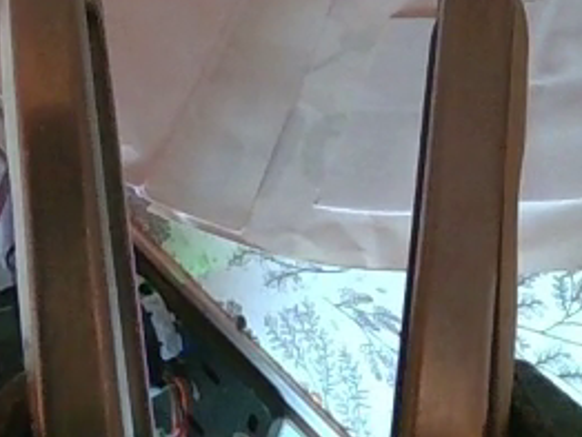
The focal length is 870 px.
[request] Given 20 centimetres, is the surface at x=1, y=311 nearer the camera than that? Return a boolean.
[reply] false
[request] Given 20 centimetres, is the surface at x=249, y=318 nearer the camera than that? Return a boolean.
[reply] false
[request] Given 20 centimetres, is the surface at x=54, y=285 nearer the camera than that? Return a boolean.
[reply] true
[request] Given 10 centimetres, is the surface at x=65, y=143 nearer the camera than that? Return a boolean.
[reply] true
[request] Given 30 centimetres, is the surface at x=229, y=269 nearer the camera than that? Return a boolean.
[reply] false
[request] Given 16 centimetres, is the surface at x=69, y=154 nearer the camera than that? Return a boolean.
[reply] true
